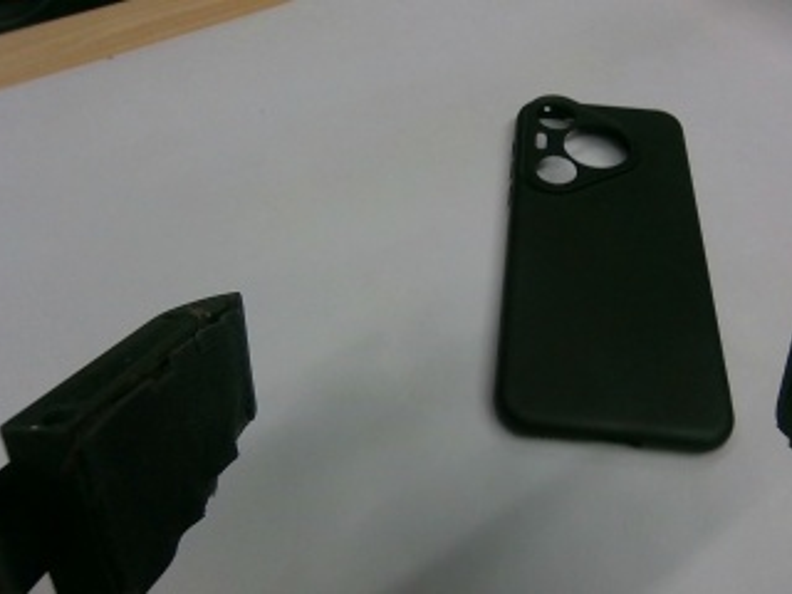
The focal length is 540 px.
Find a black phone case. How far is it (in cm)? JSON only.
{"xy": [612, 374], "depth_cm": 17.8}
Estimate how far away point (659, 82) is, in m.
0.28
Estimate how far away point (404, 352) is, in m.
0.19
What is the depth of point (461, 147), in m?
0.25
